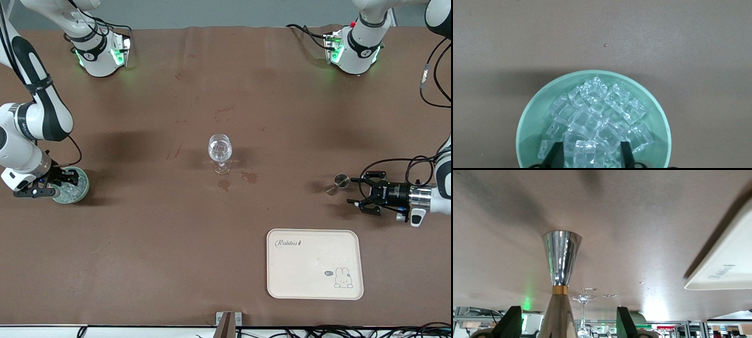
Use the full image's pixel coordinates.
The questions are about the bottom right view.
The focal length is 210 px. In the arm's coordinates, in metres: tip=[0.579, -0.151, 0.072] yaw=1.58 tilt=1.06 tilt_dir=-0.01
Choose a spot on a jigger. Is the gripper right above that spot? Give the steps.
Jigger: at (561, 290)
Spot straight below the gripper: (568, 319)
Error right in the picture ≈ -0.008 m
Error up in the picture ≈ -0.014 m, after correcting for the viewing angle (in raw pixels, the point is above the landing spot)
Picture right, in the arm's axes = (cos(yaw), sin(yaw)) = (cos(1.58), sin(1.58)) = (-0.009, 1.000)
Picture up, in the arm's axes = (-sin(yaw), cos(yaw)) = (-1.000, -0.009)
Move = error right × picture right + error up × picture up = -0.008 × (-0.009, 1.000) + (-0.014) × (-1.000, -0.009) = (0.014, -0.008) m
New position = tip + move = (0.579, -0.151) + (0.014, -0.008) = (0.593, -0.159) m
Length of the move = √(0.014² + (-0.008)²) = 0.016 m
Lined up (within 0.02 m)? 0.016 < 0.02, so yes
